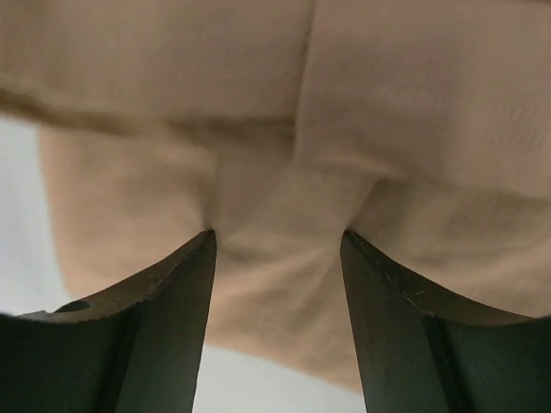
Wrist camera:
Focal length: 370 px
Along the viewing direction, how far away is the surface at <27, 22>? Answer in a sentence.
=> Measured from the camera, the surface at <27, 22> is 13.3 centimeters away.
Along the viewing direction, how far away is the blurred tan t-shirt @ <427, 89>? Answer in a sentence.
=> Measured from the camera, the blurred tan t-shirt @ <427, 89> is 11.7 centimeters away.
Along the viewing direction, how far away is the surface at <354, 227>? Answer in a sentence.
=> Measured from the camera, the surface at <354, 227> is 14.7 centimeters away.
Along the viewing direction, how far away is the surface at <466, 125>? Answer in a sentence.
=> Measured from the camera, the surface at <466, 125> is 12.0 centimeters away.
Along the viewing direction, how far away is the surface at <472, 175>? Answer in a sentence.
=> Measured from the camera, the surface at <472, 175> is 12.6 centimeters away.
